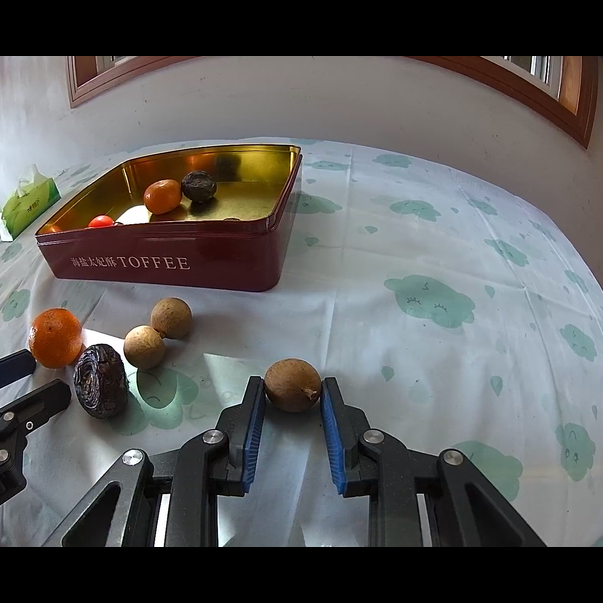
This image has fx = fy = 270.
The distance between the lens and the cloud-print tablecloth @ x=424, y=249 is 22 centimetres.
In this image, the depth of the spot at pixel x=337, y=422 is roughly 8 centimetres.
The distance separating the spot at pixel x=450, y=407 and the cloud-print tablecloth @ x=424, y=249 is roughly 14 centimetres.
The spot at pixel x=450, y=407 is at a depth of 12 centimetres.
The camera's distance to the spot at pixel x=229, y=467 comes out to 7 centimetres.
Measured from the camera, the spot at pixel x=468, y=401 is 12 centimetres away.
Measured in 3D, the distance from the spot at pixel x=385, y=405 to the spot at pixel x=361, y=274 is 10 centimetres.
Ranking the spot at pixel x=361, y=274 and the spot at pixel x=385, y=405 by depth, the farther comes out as the spot at pixel x=361, y=274.
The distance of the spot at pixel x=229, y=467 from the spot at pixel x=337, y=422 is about 4 centimetres.
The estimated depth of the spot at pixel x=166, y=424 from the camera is 11 centimetres.
